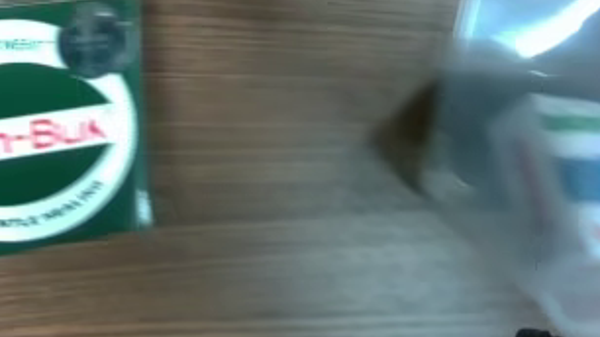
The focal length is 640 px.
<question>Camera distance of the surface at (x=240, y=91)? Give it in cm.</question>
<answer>~18.8 centimeters</answer>
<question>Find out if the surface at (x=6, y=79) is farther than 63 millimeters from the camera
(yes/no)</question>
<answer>yes</answer>
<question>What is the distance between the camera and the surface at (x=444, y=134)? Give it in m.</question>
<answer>~0.225 meters</answer>
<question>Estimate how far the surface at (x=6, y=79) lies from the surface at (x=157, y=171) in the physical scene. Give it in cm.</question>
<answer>~6.1 centimeters</answer>
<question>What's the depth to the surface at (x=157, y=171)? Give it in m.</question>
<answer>~0.188 meters</answer>
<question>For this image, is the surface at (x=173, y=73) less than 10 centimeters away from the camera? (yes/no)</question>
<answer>no</answer>
